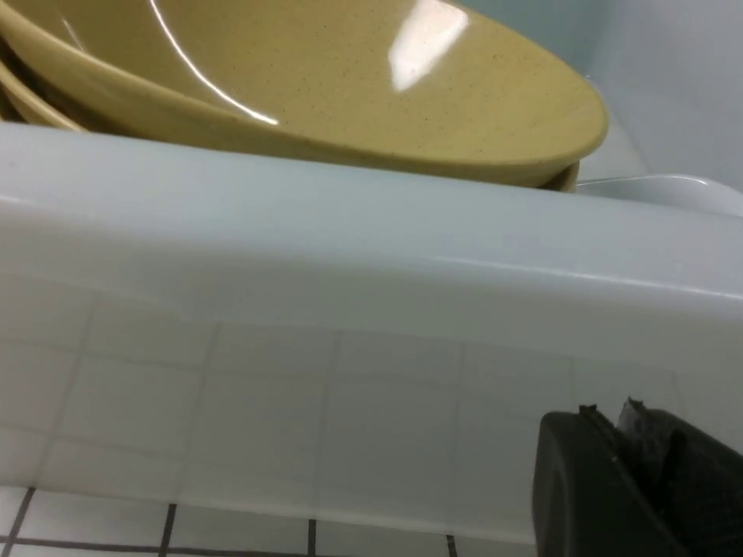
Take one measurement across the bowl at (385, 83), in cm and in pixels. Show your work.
True span ≈ 19.9 cm
Edge pixels: (2, 35), (604, 108)
Span in the image = √((604 − 2)² + (108 − 35)²) = 606 px
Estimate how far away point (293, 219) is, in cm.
12.5
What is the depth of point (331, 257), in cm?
12.1
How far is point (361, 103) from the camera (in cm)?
34.4
